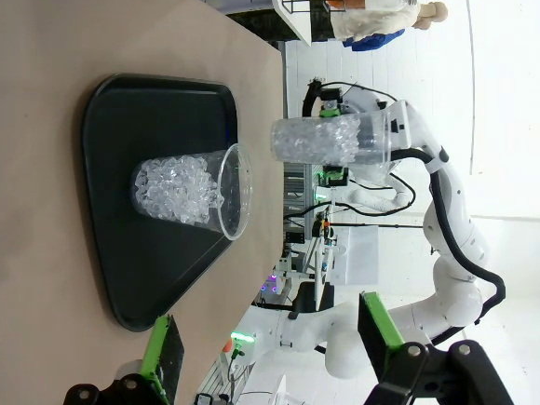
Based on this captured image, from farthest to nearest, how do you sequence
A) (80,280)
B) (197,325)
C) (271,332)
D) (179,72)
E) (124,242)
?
(271,332), (197,325), (179,72), (124,242), (80,280)

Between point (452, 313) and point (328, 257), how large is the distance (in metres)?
1.72

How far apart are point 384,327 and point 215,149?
0.42m

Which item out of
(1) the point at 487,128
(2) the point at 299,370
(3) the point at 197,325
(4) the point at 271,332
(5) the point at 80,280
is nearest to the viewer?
(5) the point at 80,280

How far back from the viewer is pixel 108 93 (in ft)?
0.89

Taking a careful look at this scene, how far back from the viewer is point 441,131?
3112mm

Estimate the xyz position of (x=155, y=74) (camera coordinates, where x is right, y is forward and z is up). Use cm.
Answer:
(-11.7, 31.7, 13.3)

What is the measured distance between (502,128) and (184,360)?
3.61 metres

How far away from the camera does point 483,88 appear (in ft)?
9.21

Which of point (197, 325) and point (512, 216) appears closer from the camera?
point (197, 325)

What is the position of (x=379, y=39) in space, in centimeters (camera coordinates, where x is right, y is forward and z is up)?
(85.3, 233.0, 128.3)

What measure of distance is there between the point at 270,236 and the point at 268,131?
0.27 metres

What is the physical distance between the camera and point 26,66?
0.19m

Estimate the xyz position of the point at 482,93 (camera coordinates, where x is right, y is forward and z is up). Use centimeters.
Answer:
(216.3, 282.6, 113.3)

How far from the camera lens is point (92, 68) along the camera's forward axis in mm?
252

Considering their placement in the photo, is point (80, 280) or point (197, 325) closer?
point (80, 280)

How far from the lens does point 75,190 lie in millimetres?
251

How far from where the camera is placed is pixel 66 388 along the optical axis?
0.771 feet

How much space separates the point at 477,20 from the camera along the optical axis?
102.83 inches

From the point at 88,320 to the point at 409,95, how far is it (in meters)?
3.53

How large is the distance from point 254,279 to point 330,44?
3253 mm

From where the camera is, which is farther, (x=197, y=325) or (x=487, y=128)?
(x=487, y=128)

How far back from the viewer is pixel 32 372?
0.20 m
